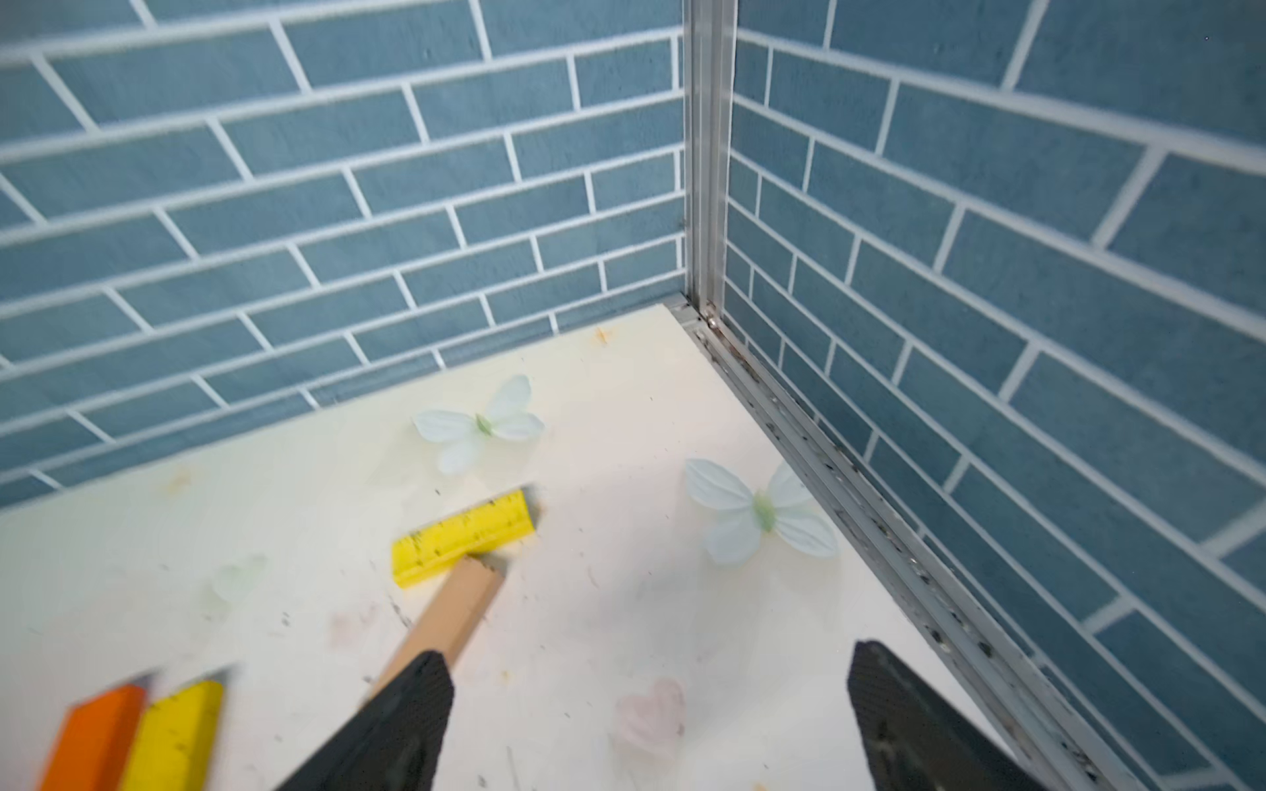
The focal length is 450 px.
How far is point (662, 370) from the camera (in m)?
0.426
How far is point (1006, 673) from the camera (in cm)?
25.2
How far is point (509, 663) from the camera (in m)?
0.260
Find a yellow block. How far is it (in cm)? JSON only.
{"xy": [169, 756], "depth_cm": 22.9}
